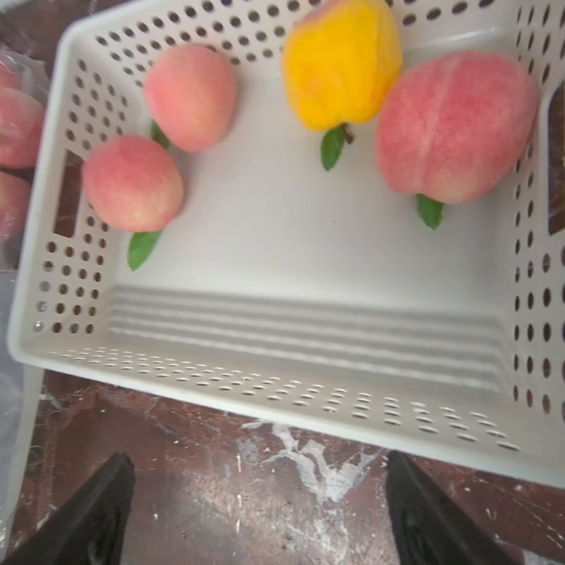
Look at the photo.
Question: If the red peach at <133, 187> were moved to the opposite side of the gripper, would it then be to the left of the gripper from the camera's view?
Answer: no

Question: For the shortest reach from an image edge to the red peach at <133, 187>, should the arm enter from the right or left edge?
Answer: left

